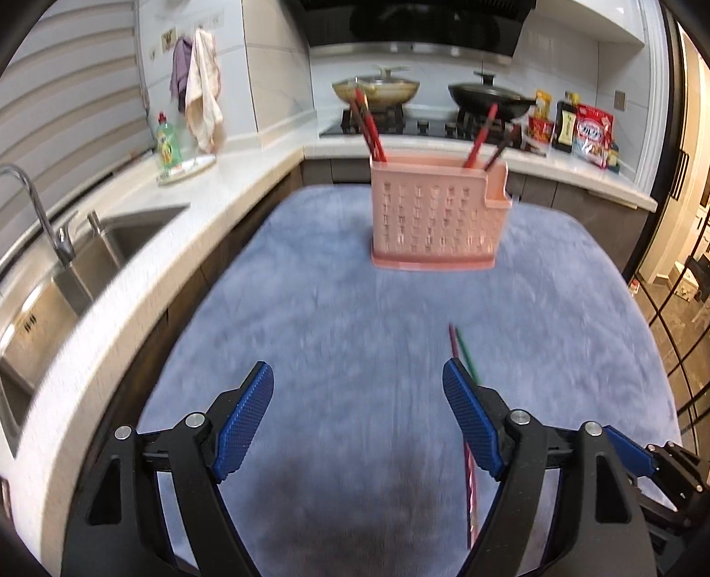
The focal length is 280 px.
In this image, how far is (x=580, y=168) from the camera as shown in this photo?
0.65 metres

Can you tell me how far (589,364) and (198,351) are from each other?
47.6 cm

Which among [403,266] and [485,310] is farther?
[403,266]

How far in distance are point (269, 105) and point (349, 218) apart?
1.999 feet

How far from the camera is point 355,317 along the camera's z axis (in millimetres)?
319

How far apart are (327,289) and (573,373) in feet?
1.07

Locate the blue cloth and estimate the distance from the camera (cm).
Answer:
[337,311], 32.7 cm

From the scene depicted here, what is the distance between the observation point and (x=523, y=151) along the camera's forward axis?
69.3 cm

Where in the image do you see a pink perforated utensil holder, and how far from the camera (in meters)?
[434,216], 0.322 meters

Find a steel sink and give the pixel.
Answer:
[62,275]

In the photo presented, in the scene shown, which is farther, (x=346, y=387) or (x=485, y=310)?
(x=485, y=310)

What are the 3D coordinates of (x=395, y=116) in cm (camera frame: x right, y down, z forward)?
(14.9, -64.0, 88.3)

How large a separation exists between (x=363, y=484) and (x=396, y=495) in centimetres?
2.9

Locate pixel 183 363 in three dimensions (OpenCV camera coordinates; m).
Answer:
(-0.203, 0.088, 0.274)

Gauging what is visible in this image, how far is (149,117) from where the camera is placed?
2.188ft

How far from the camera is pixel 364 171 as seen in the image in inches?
30.16

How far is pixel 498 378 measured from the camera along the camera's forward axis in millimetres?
250

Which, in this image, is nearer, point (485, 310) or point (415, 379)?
point (415, 379)

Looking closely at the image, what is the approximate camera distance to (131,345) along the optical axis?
0.25 m

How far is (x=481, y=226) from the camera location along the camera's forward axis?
33.0 cm
